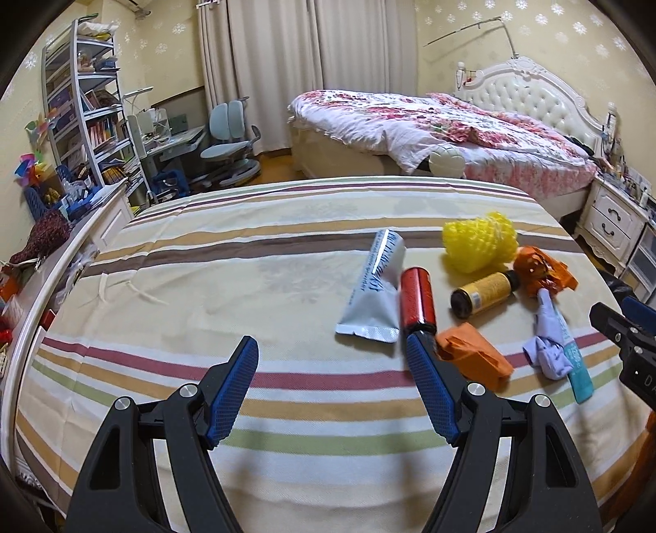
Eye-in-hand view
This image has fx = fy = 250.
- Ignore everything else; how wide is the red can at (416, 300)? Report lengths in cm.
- 2.4 centimeters
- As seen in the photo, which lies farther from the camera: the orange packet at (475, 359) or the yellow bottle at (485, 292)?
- the yellow bottle
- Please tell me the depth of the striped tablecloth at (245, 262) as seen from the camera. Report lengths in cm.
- 23.8 centimeters
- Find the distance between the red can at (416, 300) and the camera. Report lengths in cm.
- 16.2 centimeters
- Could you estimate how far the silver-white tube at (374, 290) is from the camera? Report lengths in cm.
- 17.1 centimeters
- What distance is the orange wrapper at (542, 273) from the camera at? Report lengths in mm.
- 154 millimeters
